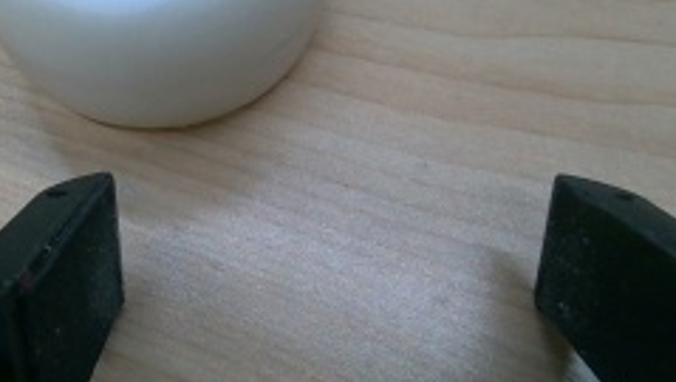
Could you check if the spot at pixel (x=270, y=182) is closer to the camera than 50 millimetres? -> no
What's the range from the camera to the spot at pixel (x=287, y=202)? -> Approximately 113 millimetres.
The spot at pixel (x=100, y=157) from the spot at pixel (x=270, y=182), distance? -> Best guess: 33 millimetres.
Check whether the distance from the camera to the spot at pixel (x=100, y=157) exceeds 200 millimetres. -> no
Can you tell how far the spot at pixel (x=400, y=151) is from the camera? -> I'd estimate 120 millimetres.
What's the range from the camera to the spot at pixel (x=482, y=261)? -> Close to 111 millimetres.
please estimate depth for the spot at pixel (x=329, y=202) -> Approximately 114 millimetres.
